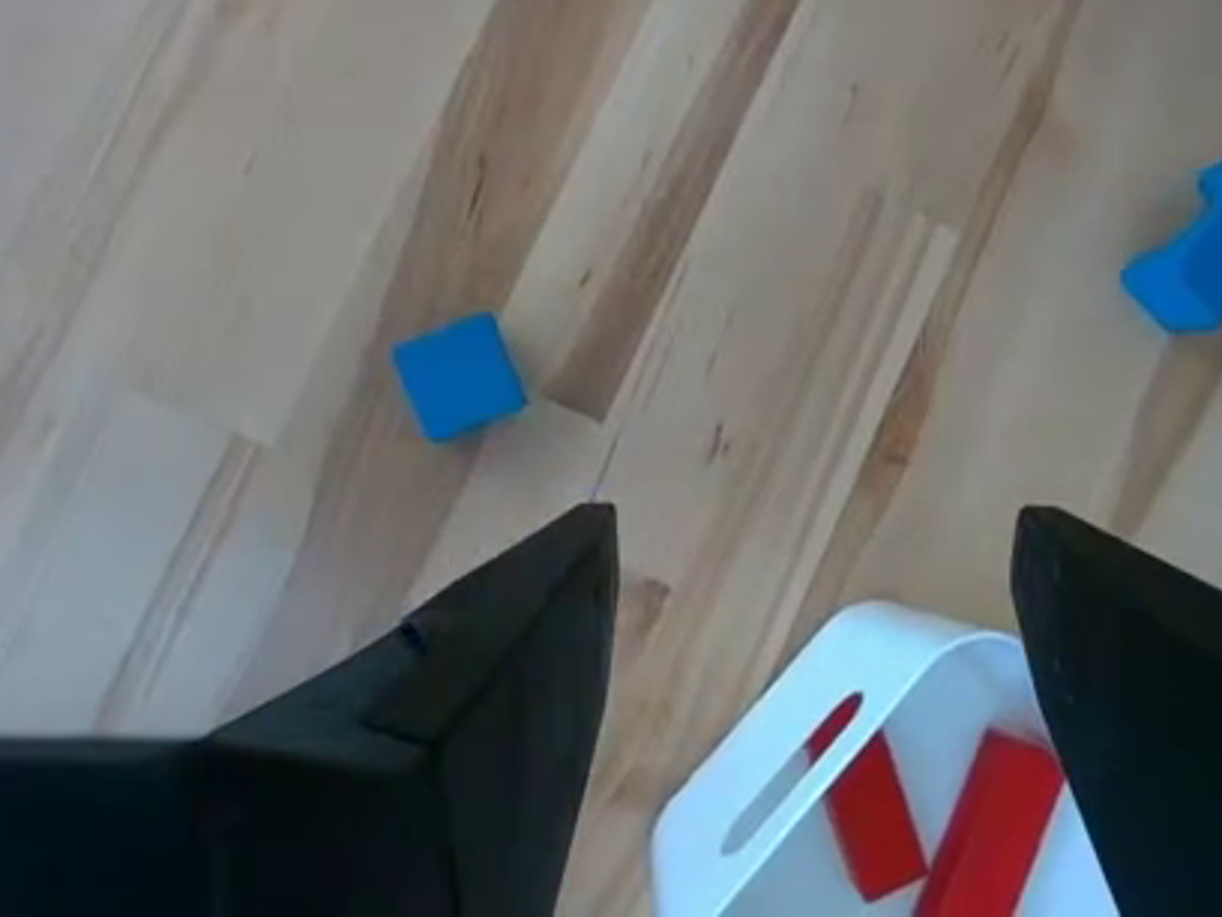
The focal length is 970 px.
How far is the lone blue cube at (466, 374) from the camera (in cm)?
28.4
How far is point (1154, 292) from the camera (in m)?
0.357
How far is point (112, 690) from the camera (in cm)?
28.4
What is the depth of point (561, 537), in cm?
9.4
